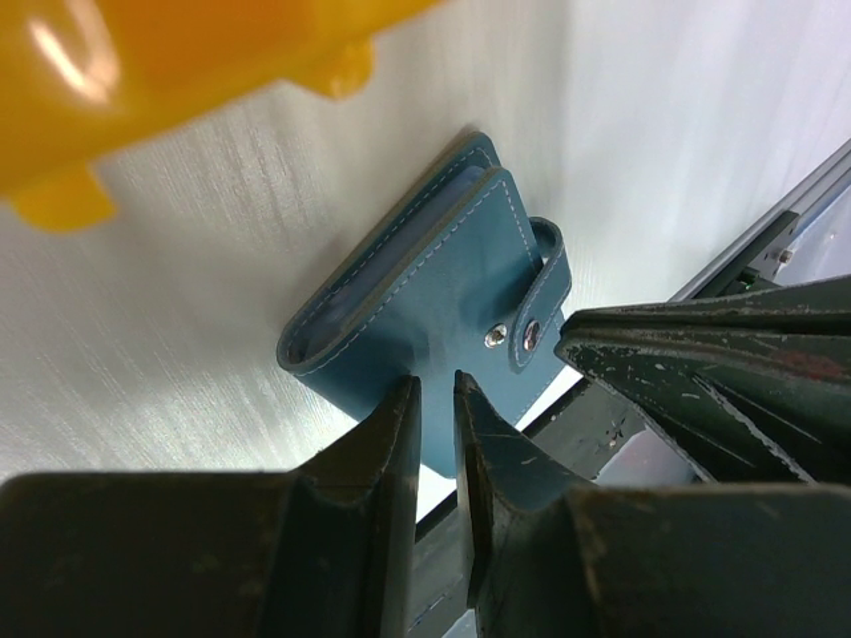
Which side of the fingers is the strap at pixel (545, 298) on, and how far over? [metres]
0.034 m right.
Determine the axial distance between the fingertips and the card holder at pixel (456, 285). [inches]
About 0.6 in, forward only.
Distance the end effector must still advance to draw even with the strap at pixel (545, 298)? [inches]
Estimated 1.1 in.
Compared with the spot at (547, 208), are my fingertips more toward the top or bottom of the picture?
The fingertips are closer to the bottom edge than the spot at (547, 208).
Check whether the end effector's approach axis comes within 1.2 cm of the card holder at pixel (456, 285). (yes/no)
no
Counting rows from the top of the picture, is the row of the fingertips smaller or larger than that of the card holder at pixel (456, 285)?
The row number is larger for the fingertips.
